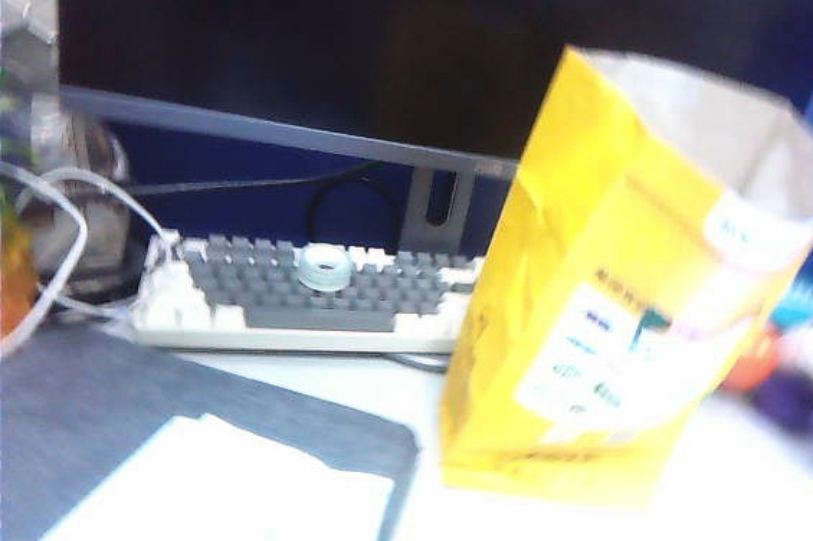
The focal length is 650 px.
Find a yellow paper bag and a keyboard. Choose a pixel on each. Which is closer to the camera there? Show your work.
Yellow paper bag: pixel (672, 197), depth ≈ 28.4 cm
Keyboard: pixel (232, 292), depth ≈ 52.0 cm
Compare the depths: 28.4 < 52.0
Answer: yellow paper bag
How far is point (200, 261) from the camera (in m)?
0.54
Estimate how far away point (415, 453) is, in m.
0.42
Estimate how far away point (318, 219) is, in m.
0.65
